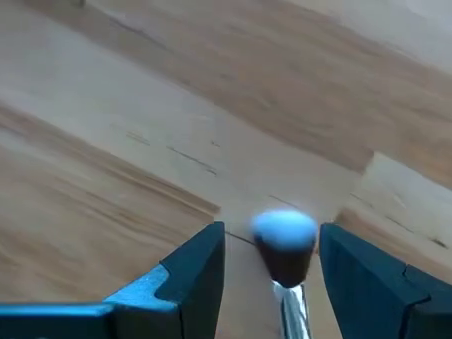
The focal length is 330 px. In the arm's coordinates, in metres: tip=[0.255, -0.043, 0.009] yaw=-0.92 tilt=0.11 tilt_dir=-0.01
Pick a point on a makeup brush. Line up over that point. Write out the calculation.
Makeup brush: at (284, 228)
Where the gripper would land: (274, 230)
Error right in the image ~ 0.004 m
Error up in the image ~ 0.000 m
Image right, in the arm's axes = (cos(yaw), sin(yaw)) = (cos(-0.92), sin(-0.92)) = (0.606, -0.796)
Image up, in the arm's axes = (-sin(yaw), cos(yaw)) = (0.796, 0.606)
Move = error right * image right + error up * image up = 0.004 * (0.606, -0.796) + 0.000 * (0.796, 0.606) = (0.002, -0.003) m
Target = tip + move = (0.255, -0.043) + (0.002, -0.003) = (0.257, -0.046) m
Distance to move = sqrt(0.002**2 + (-0.003)**2) = 0.004 m
Already lined up (within 0.02 m)? 0.004 < 0.02, so yes
